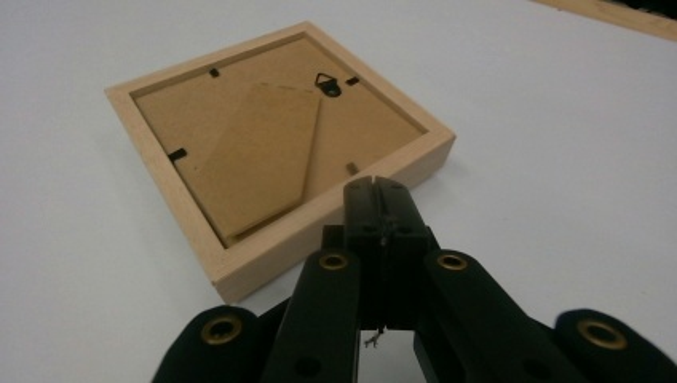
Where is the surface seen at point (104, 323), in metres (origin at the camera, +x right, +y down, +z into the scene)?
(-0.090, 0.051, 0.132)

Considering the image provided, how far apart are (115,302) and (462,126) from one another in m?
0.20

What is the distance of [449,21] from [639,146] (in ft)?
0.53

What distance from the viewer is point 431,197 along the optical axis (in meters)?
0.18

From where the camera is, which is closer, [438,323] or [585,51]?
[438,323]

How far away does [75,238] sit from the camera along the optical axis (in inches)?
5.98

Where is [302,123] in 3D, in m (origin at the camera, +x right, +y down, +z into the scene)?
(-0.016, -0.031, 0.161)

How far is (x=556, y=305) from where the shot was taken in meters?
0.15

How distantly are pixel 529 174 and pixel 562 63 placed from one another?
12.5cm

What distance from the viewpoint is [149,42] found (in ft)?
0.79

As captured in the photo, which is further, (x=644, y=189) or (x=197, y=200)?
(x=644, y=189)

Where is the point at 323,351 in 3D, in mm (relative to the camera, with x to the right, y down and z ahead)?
(-2, 23, 50)

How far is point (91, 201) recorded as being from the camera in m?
0.16

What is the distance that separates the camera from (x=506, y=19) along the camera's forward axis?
28.9 cm

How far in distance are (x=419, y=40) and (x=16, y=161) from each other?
259 millimetres

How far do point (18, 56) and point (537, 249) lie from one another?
0.33 meters

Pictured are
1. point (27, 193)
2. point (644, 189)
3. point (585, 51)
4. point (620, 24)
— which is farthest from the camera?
point (620, 24)

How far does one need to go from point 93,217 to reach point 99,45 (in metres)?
0.15

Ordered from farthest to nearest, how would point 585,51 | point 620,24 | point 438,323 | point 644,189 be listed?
point 620,24
point 585,51
point 644,189
point 438,323

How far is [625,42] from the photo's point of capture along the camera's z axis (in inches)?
10.97

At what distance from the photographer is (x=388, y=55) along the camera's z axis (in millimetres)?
247

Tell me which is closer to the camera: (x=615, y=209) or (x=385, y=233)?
(x=385, y=233)

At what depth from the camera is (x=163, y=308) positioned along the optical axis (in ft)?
0.45
